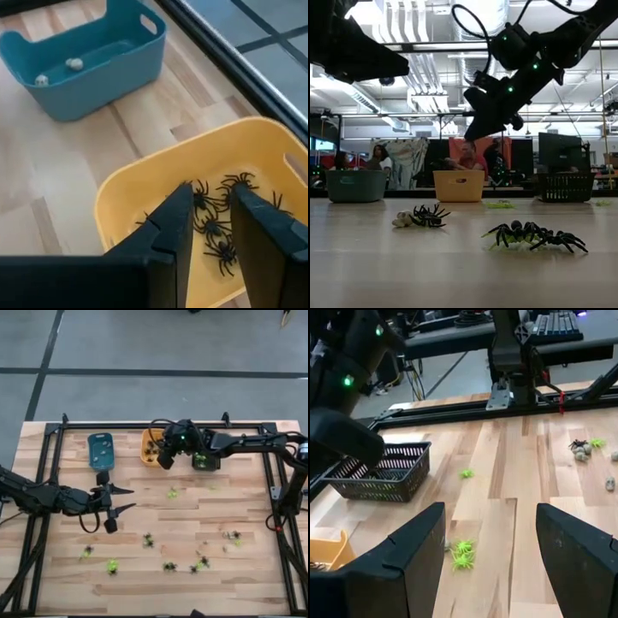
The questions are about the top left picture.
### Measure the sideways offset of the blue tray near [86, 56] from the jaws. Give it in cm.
13.7 cm to the left

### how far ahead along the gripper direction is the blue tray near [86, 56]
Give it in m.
0.259 m

